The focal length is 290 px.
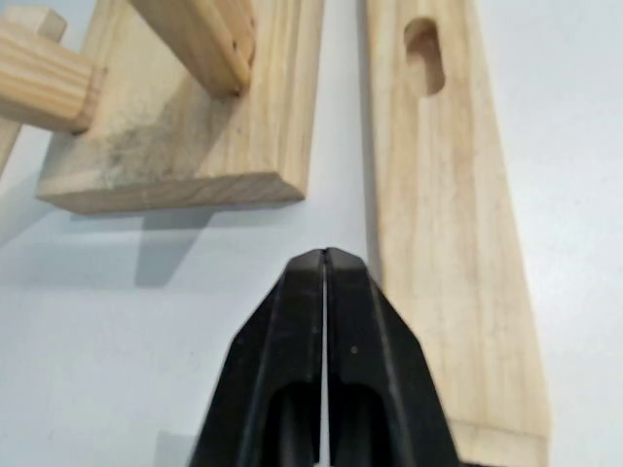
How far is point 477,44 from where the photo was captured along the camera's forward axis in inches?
4.48

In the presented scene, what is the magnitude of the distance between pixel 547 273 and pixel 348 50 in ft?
0.42

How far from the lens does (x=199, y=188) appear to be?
12.9 cm

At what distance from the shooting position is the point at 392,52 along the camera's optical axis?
0.12 m

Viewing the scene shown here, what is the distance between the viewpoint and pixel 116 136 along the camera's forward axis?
0.468 ft

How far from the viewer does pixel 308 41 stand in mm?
134

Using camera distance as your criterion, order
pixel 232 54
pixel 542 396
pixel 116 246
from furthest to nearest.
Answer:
pixel 116 246 → pixel 232 54 → pixel 542 396

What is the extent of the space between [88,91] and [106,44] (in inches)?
1.67

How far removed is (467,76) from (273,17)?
0.08 metres

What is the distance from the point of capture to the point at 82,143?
5.91 inches

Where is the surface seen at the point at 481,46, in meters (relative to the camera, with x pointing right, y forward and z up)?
(0.064, 0.113, 0.078)

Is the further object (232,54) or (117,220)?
(117,220)

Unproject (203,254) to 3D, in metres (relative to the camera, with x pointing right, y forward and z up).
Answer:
(-0.053, 0.140, -0.003)

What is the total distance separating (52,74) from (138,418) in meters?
0.16

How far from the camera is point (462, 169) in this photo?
0.337ft

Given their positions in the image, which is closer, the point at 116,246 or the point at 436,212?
the point at 436,212

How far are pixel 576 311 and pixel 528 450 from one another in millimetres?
42

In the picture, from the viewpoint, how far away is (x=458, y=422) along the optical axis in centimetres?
8.3

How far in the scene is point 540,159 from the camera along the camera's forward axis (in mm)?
102

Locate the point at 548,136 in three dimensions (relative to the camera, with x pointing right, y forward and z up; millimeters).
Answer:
(81, 103, 39)

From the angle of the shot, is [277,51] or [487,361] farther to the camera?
[277,51]

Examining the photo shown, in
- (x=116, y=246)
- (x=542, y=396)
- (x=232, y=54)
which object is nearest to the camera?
(x=542, y=396)

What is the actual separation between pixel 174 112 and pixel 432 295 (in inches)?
5.19
